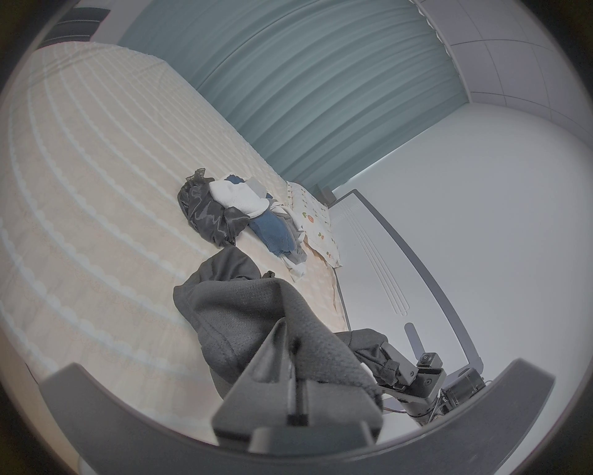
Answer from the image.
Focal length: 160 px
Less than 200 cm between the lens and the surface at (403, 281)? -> Yes
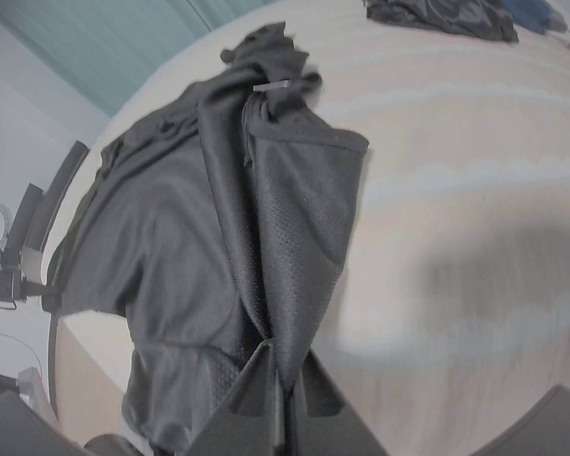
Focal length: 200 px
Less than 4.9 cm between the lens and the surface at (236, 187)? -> No
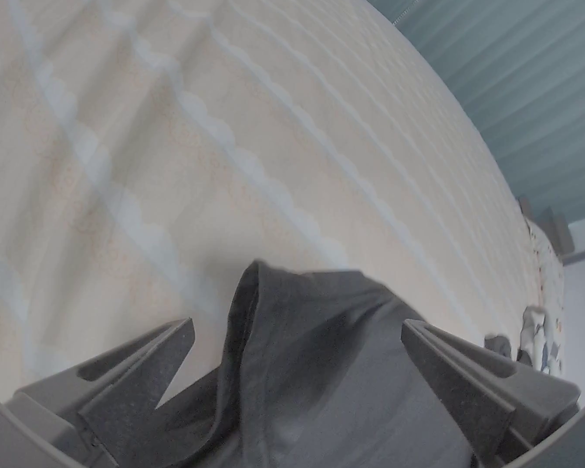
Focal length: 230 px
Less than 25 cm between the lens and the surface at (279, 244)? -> Yes
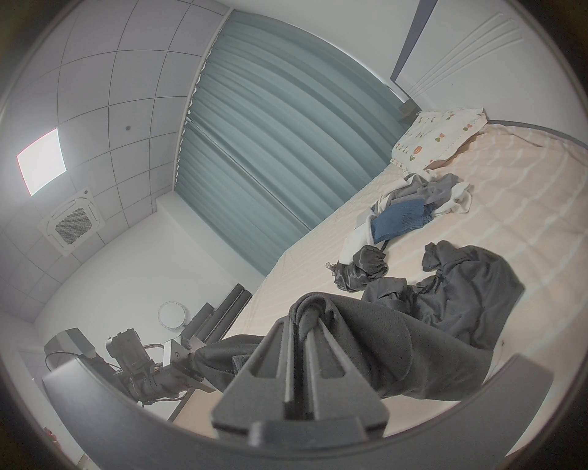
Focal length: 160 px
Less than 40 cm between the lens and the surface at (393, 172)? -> No
